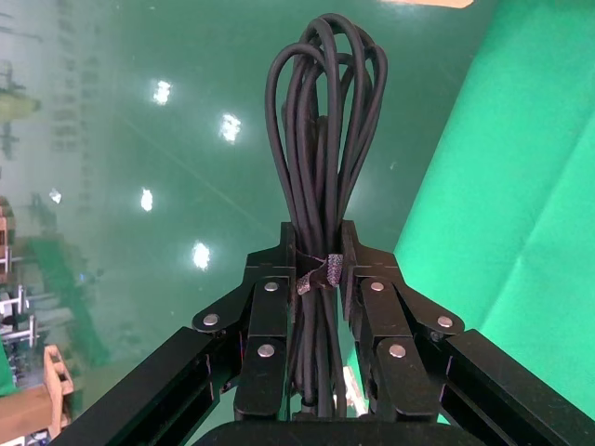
How far away does the surface at (377, 256) sit from the point where this was shot? Answer in a sentence.
The distance from the camera to the surface at (377, 256) is 14.3 centimetres.

The surface at (459, 246) is how far from the camera? Answer in a sentence.
The z-distance from the camera to the surface at (459, 246) is 40.3 centimetres.

Which of the surface at (552, 413) and the surface at (538, 78) is at the front, depth-wise? Answer in a sentence.
From the camera's viewpoint, the closer of the surface at (552, 413) and the surface at (538, 78) is the surface at (552, 413).

How far apart are the surface at (467, 198) and the surface at (552, 413) in real space, point to point? Answer in a sentence.
Taking depth into account, the surface at (467, 198) and the surface at (552, 413) are 33.8 centimetres apart.

How far do you reckon the surface at (262, 227) is from the surface at (538, 78)? Reply in plain English.
Straight-line distance, the surface at (262, 227) to the surface at (538, 78): 39.2 centimetres.

Does the surface at (491, 334) sit beyond the 73 centimetres mark from the camera?
No

Along the viewing direction, how far away is the surface at (262, 227)? Answer in a sentence.
By my estimate, the surface at (262, 227) is 60.9 centimetres from the camera.

